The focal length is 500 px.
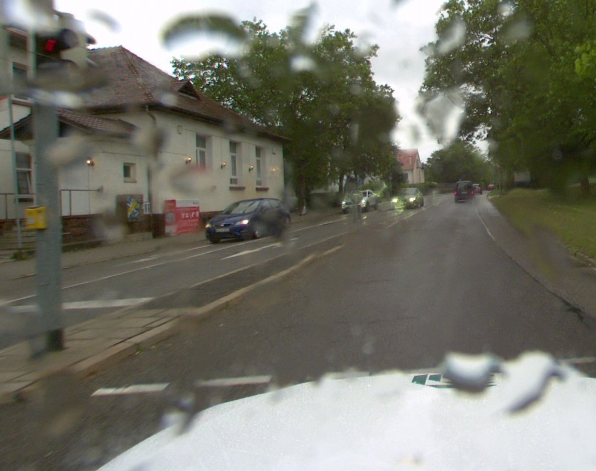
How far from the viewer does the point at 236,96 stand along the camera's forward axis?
3778 centimetres

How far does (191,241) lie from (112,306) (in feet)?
41.2

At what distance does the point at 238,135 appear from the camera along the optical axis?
94.7ft

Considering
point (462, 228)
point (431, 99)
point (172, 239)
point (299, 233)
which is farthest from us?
point (431, 99)

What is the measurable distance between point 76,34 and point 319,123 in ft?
108

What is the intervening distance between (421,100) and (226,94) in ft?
45.2

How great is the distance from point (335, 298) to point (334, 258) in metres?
3.91

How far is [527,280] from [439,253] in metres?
3.65

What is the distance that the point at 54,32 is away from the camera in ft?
17.1

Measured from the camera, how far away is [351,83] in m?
35.6

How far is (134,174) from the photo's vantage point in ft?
73.4

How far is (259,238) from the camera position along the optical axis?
19.2m

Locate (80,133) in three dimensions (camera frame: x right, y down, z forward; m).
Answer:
(-7.37, -3.73, 20.85)

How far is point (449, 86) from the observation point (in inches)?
934

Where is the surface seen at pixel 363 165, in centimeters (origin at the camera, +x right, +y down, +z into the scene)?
(609, -631, 4638)

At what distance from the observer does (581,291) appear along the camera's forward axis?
20.9ft

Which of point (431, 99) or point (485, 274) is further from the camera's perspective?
point (431, 99)

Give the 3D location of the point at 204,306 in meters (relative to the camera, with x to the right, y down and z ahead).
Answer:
(-1.03, 0.83, 6.84)

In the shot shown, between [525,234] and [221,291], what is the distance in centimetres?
958

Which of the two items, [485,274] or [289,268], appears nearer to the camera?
[485,274]

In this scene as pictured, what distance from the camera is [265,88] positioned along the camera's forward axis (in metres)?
35.5

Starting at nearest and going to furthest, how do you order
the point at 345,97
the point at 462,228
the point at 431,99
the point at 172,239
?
the point at 462,228 → the point at 172,239 → the point at 431,99 → the point at 345,97

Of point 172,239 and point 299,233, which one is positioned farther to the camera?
point 172,239
